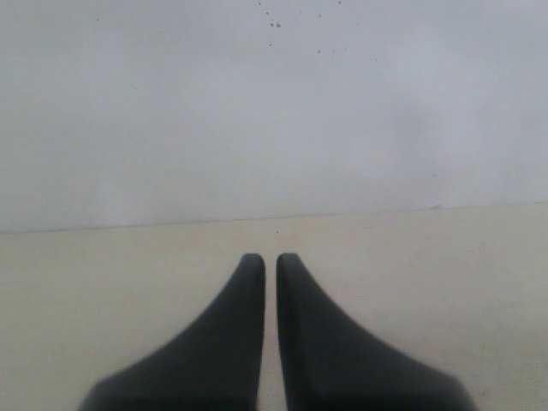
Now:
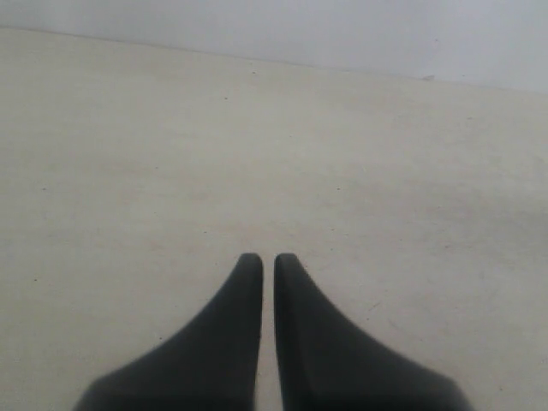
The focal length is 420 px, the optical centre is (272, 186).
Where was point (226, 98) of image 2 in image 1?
hidden
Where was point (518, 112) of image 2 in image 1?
[525, 230]
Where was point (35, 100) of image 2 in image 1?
[93, 296]
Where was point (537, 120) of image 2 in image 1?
out of view
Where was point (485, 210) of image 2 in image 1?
[509, 345]
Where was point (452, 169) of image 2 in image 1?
[470, 305]
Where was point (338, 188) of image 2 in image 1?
hidden
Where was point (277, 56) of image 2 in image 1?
[293, 214]
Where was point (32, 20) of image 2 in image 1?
[87, 220]
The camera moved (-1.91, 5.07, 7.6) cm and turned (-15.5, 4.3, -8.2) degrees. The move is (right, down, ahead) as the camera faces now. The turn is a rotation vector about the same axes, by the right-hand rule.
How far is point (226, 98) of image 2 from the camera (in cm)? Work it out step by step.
Same point in image 1: hidden, so can't triangulate
Depth ≈ 55.9 cm
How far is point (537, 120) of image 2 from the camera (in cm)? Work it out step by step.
Same point in image 1: out of view, so can't triangulate
Depth ≈ 68.5 cm
